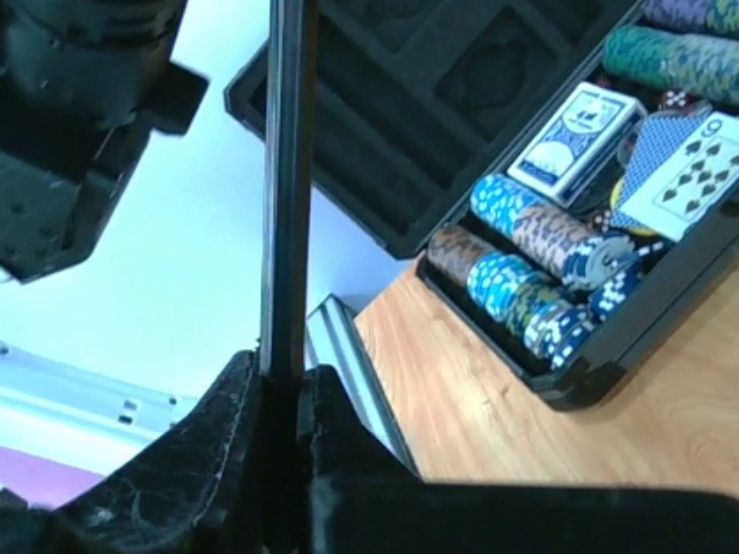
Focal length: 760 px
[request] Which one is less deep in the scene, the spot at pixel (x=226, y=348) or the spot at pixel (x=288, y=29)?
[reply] The spot at pixel (x=288, y=29) is nearer.
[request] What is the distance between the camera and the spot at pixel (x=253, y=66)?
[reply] I'd estimate 593 millimetres.
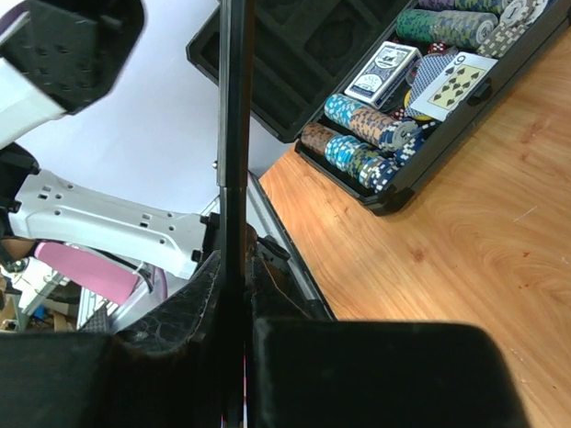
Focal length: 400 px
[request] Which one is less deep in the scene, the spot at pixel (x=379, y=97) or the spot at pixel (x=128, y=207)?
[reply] The spot at pixel (x=128, y=207) is nearer.
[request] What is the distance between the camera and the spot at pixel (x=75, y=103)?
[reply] I'd estimate 241 millimetres.
